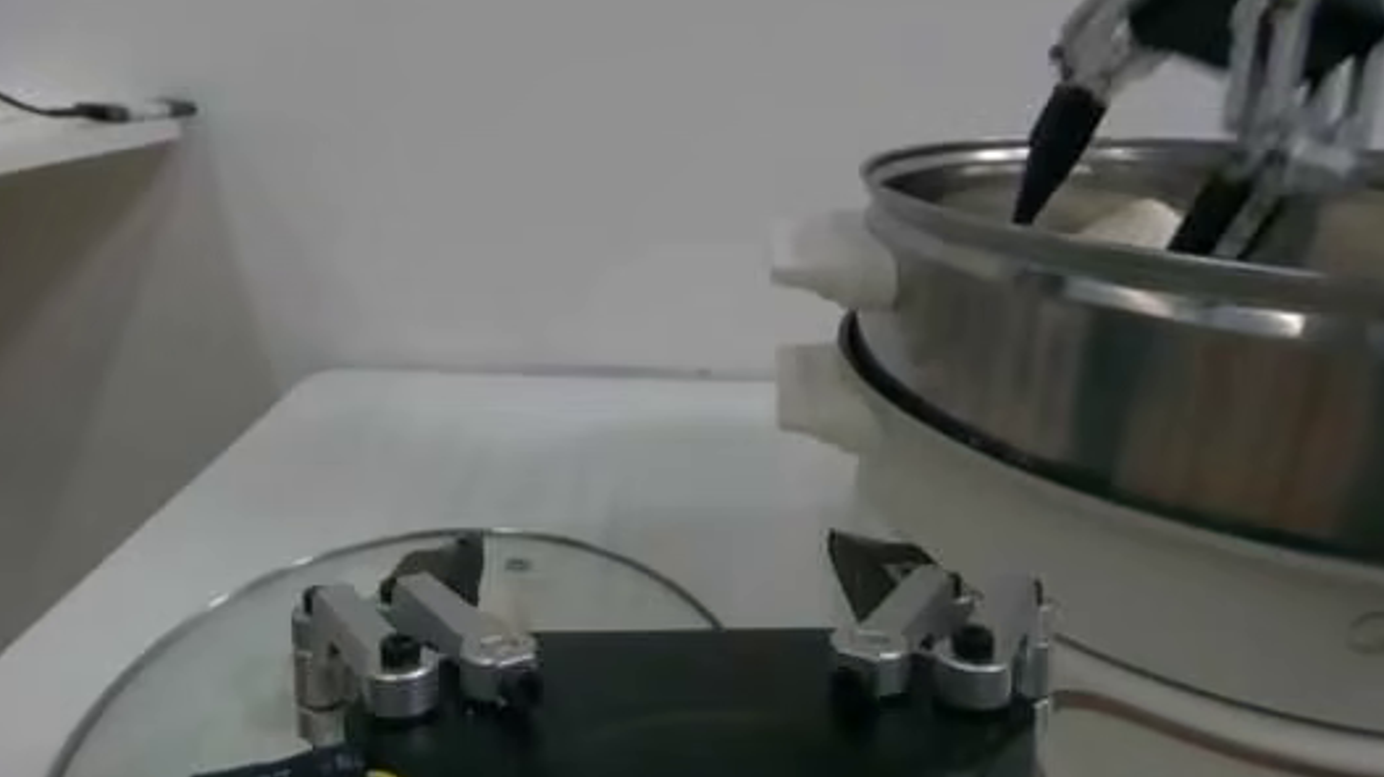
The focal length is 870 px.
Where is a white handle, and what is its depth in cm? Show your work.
Pixel: (831, 258)
Edges: (773, 259), (894, 259)
Span in pixels = 894 - 773 = 121 px
Actual span ≈ 4.4 cm
Depth = focal length × actual span / span in pixels = 870 × 4.4 / 121 = 31.6 cm
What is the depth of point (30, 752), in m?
0.349
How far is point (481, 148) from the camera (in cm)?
67.6
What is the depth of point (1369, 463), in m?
0.209
